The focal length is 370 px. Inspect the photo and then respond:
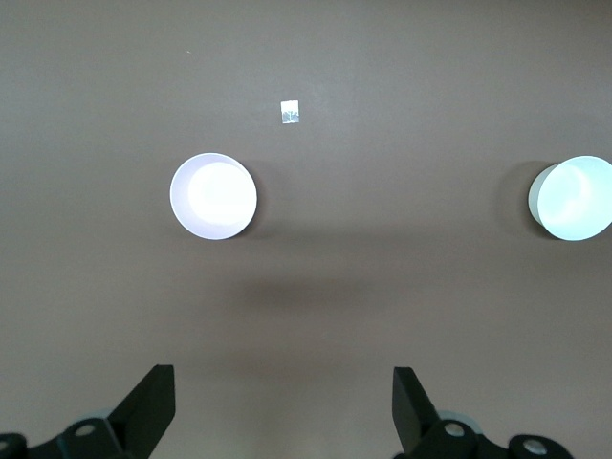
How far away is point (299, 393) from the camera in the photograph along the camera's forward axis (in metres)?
0.623

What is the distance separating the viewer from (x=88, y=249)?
572mm

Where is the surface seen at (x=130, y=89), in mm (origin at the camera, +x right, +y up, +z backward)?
(-255, 206, -526)

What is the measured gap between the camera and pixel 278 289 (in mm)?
586

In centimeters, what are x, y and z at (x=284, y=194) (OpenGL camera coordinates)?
(-3.7, 5.9, -55.7)

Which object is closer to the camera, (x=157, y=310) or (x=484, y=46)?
(x=484, y=46)

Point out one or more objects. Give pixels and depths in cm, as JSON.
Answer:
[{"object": "white bowl", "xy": [572, 200], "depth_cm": 55.3}]

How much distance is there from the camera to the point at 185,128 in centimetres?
53.8

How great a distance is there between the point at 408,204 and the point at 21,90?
58.4cm

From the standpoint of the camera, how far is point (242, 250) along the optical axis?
57.4 cm

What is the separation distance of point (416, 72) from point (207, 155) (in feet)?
1.038

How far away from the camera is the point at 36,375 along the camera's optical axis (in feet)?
2.014

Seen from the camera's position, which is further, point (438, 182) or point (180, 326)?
point (180, 326)

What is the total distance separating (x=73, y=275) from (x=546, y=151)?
0.749 meters

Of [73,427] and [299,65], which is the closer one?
[73,427]

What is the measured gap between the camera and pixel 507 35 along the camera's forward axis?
0.513 metres

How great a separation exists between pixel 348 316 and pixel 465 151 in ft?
1.009

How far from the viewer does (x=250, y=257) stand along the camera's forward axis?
577 mm
